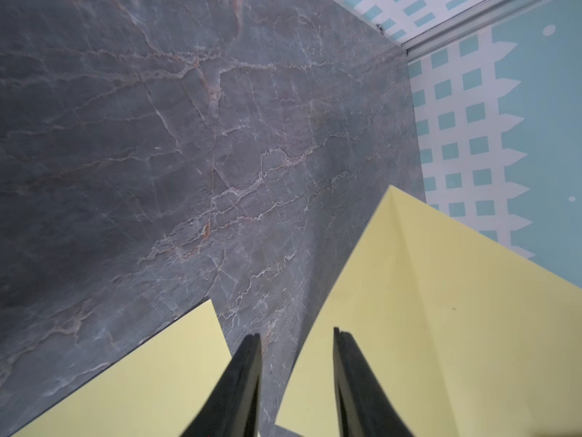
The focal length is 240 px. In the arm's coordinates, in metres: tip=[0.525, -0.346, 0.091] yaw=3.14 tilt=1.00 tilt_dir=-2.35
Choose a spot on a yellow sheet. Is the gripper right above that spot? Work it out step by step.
Yellow sheet: at (146, 396)
Going straight down, the gripper lands at: (204, 320)
Offset right in the picture ≈ -0.027 m
Offset up in the picture ≈ -0.029 m
Picture right, in the arm's axes = (cos(yaw), sin(yaw)) = (cos(3.14), sin(3.14)) = (-1.000, 0.002)
Picture up, in the arm's axes = (-sin(yaw), cos(yaw)) = (-0.002, -1.000)
Move = offset right × picture right + offset up × picture up = -0.027 × (-1.000, 0.002) + (-0.029) × (-0.002, -1.000) = (0.027, 0.029) m
Target = tip + move = (0.525, -0.346) + (0.027, 0.029) = (0.552, -0.317) m
Length of the move = √(0.027² + 0.029²) = 0.040 m
Lined up (within 0.02 m)? 0.040 ≥ 0.02, so no
